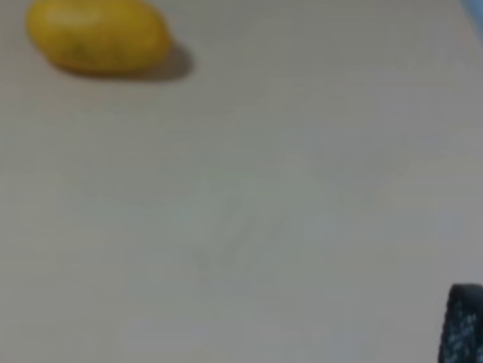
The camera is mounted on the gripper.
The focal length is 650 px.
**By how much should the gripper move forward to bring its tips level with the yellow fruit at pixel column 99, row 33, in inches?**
16.3 inches or so.

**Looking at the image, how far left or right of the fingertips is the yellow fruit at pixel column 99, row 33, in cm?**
6.5 centimetres left, more or less.

